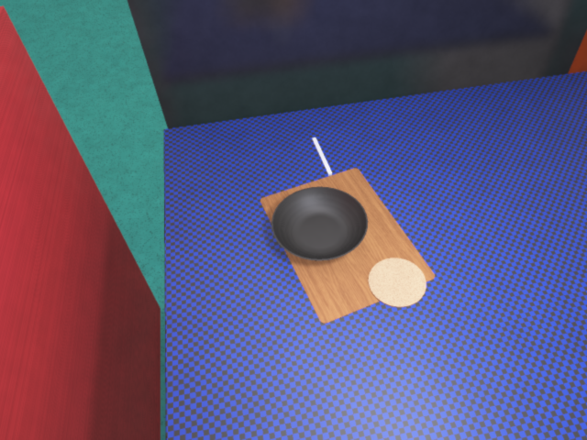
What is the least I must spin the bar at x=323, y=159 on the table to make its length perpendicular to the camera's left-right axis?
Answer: 12°.
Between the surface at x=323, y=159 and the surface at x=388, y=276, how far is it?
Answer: 33.5 centimeters.
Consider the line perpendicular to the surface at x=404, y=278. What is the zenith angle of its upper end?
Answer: 0°.
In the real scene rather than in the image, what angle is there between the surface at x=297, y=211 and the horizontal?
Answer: 33°.
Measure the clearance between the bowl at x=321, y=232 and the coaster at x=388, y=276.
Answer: 4.9 centimeters.
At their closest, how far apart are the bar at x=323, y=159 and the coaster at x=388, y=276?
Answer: 24.9 centimeters.
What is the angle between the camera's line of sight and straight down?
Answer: 40°.
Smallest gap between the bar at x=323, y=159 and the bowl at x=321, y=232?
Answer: 7.7 centimeters.
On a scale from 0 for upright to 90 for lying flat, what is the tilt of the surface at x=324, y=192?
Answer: 40°.
